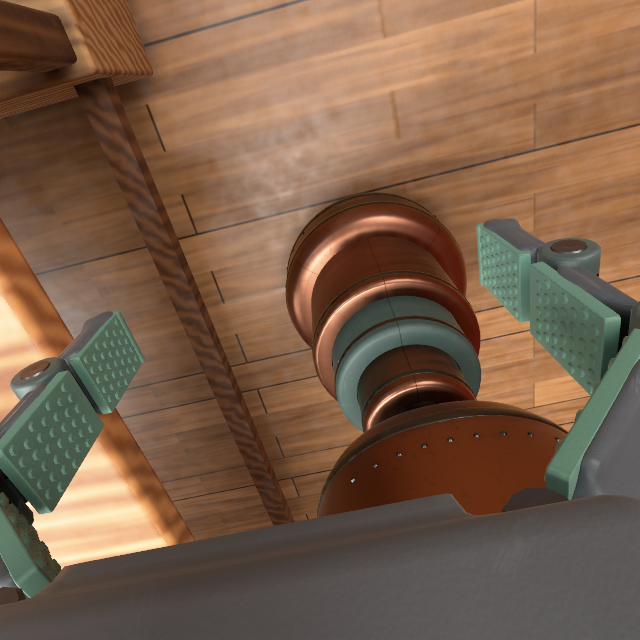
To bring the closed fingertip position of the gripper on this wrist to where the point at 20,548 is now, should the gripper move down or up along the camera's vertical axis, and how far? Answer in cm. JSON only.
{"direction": "down", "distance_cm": 5.0}

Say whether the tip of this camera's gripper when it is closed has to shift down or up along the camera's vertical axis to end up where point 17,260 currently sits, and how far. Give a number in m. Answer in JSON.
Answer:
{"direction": "up", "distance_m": 0.052}

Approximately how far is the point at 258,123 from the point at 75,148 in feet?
1.64

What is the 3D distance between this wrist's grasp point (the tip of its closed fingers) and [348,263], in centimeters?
87.5

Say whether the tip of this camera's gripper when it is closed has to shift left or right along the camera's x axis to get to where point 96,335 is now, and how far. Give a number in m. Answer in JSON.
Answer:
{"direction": "left", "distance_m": 0.071}

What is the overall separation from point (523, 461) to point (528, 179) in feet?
3.49

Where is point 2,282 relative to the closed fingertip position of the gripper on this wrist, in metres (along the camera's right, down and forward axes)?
(-0.304, -0.027, 0.257)

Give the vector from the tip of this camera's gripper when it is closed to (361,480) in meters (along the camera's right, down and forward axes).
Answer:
(0.055, 0.193, 0.327)

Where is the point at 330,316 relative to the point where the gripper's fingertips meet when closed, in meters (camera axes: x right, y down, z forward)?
(0.030, 0.002, 0.753)

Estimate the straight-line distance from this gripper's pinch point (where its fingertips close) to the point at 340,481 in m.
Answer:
0.42

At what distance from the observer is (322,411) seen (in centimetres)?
165.0

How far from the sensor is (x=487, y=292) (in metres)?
1.43

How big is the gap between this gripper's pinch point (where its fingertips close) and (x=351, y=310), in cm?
74.9

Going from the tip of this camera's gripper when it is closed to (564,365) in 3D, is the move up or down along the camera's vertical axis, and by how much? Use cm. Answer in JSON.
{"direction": "down", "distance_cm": 2.2}

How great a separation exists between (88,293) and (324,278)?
80.2 cm

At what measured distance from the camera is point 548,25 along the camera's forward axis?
1.08 meters

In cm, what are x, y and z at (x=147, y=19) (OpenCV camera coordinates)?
(-41.4, -72.1, 104.4)

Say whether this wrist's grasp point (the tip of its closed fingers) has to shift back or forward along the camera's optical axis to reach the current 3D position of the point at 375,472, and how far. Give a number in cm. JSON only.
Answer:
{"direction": "forward", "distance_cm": 32.2}

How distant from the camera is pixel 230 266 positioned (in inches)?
53.35

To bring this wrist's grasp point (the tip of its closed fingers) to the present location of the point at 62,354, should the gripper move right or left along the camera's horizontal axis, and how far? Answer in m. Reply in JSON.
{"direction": "left", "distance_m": 0.078}
